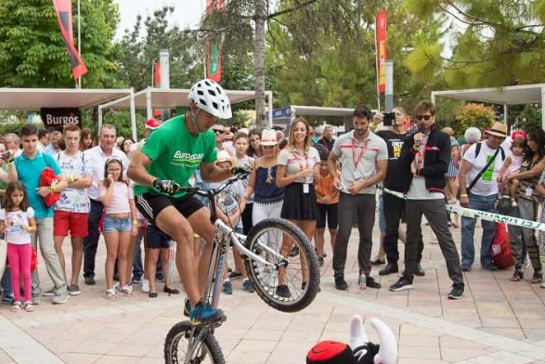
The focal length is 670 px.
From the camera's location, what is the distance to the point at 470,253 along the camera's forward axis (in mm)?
9260

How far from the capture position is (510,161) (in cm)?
895

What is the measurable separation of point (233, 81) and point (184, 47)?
1870 centimetres

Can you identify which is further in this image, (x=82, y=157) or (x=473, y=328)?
(x=82, y=157)

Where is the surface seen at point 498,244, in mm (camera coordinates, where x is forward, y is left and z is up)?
(9031, -2921, -821)

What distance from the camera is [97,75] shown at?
1121 inches

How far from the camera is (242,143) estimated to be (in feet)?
28.8

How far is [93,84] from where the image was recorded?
93.8 ft

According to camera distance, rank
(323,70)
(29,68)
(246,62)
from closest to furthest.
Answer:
(246,62) → (29,68) → (323,70)

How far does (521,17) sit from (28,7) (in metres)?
21.2

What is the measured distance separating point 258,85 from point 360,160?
10.5m

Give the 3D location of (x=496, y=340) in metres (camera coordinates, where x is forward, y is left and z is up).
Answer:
(5.80, -1.87, -1.33)

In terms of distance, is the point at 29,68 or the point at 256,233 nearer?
the point at 256,233

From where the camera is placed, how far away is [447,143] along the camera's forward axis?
7700 millimetres

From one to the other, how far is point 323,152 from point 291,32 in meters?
7.76

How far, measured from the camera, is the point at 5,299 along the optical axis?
7368mm

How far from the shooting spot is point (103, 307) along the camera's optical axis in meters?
7.09

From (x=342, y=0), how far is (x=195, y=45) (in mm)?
4023

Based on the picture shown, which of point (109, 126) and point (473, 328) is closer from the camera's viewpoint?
point (473, 328)

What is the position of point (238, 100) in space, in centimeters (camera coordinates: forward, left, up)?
(2085, 108, 251)

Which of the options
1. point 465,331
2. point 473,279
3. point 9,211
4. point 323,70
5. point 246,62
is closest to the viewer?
point 465,331

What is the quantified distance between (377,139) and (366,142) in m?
0.14

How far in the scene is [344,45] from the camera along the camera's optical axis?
60.5 feet
